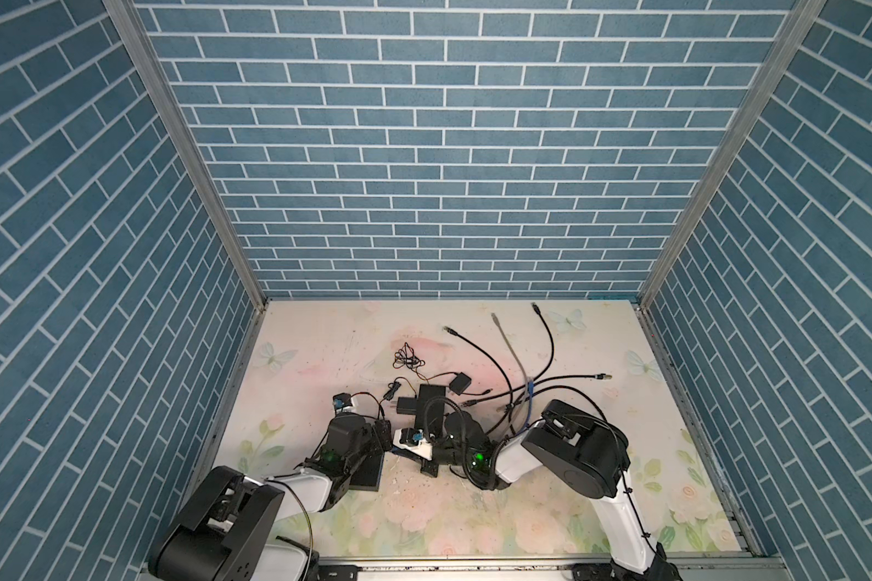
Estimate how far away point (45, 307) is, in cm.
58.1
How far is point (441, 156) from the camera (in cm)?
92.7
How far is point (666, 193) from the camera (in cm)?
101.0
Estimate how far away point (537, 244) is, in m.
1.130
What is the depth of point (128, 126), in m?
0.751
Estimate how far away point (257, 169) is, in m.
0.957
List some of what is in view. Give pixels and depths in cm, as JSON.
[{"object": "black short ethernet cable", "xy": [448, 330], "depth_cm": 116.1}, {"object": "black power adapter", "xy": [462, 381], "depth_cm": 104.0}]
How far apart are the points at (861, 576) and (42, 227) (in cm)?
134.3
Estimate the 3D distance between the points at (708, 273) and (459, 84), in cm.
74.4
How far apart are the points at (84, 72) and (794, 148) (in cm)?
124.6
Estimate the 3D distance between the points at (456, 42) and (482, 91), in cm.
10.3
